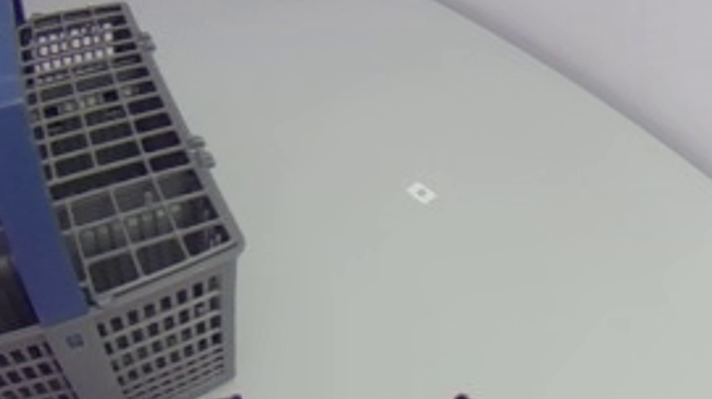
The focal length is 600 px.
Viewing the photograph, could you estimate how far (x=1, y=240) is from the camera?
22.3 cm

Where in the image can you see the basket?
(64, 208)

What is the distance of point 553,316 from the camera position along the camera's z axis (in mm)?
376

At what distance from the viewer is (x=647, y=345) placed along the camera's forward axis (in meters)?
0.370

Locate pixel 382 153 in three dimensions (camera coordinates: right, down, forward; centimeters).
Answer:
(2.0, -3.6, 45.9)

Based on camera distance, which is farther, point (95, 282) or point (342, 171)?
point (342, 171)

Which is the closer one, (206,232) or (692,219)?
(206,232)

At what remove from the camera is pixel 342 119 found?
1.577ft

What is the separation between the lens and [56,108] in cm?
27.2

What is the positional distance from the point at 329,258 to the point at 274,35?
0.886ft

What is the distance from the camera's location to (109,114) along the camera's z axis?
0.276 meters

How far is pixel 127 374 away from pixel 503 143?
360 mm

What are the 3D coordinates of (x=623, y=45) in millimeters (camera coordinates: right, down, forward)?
(270, -161, 552)

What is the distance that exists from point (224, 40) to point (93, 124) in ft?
0.965

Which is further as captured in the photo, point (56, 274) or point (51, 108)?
point (51, 108)

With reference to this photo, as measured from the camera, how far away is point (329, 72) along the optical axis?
52.5 centimetres

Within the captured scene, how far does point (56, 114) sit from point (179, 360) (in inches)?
5.38

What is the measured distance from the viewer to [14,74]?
0.141 m
